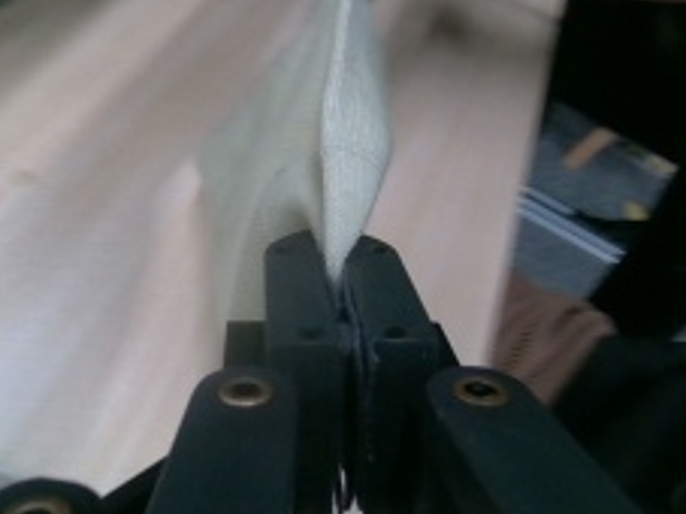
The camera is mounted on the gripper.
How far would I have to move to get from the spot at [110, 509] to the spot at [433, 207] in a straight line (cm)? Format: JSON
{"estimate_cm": 19.9}
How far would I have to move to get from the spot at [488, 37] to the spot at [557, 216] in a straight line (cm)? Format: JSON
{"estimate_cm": 112.8}
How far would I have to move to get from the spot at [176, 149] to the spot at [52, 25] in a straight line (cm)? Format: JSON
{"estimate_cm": 6.6}
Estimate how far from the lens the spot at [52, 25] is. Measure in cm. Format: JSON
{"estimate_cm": 21.7}
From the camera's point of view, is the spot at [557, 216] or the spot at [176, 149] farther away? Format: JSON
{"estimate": "spot at [557, 216]"}
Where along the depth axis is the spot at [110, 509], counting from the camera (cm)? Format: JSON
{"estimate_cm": 6.3}
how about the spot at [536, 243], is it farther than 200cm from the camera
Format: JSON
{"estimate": false}
